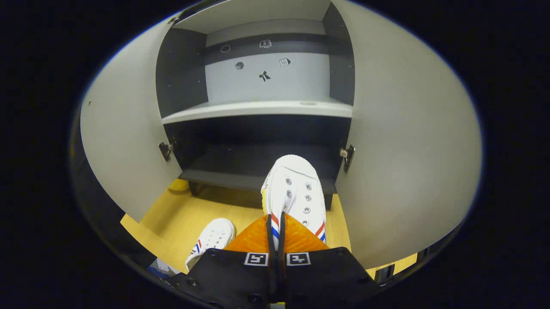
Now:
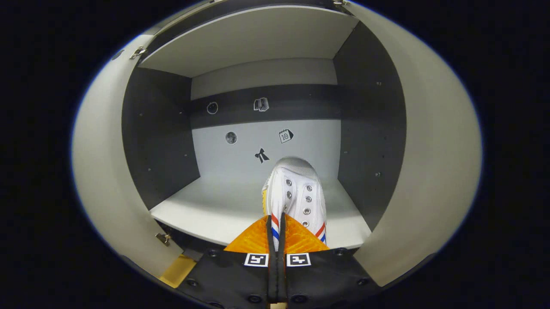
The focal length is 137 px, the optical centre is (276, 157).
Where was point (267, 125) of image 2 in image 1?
[270, 55]
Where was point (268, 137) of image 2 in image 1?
[270, 63]
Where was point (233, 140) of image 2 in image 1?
[241, 67]
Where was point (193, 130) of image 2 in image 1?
[206, 66]
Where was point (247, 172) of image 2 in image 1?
[252, 92]
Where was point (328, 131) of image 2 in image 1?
[319, 61]
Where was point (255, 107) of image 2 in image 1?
[260, 45]
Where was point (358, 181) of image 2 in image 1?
[341, 85]
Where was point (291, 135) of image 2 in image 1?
[289, 62]
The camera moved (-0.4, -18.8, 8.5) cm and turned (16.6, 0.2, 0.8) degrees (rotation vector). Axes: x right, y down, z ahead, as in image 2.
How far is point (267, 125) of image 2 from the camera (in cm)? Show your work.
In image 1: (270, 55)
Lens distortion: too large to triangulate
Depth by eye ≈ 37.7 cm
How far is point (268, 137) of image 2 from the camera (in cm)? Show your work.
In image 1: (270, 63)
Lens distortion: too large to triangulate
Depth by eye ≈ 38.9 cm
